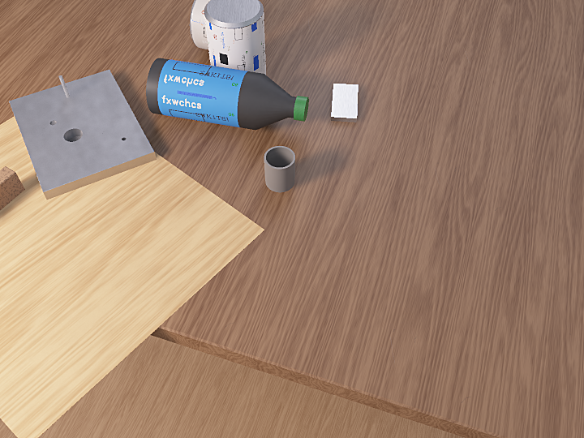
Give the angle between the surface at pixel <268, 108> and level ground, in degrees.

64

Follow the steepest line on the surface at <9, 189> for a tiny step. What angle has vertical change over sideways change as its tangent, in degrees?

90

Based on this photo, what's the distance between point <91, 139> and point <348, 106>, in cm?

32.7

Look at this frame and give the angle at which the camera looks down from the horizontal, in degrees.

53

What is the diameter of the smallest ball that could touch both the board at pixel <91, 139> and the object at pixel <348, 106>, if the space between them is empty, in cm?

22.7

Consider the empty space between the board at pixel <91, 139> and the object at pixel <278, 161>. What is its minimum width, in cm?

13.8

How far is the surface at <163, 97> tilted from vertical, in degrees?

21

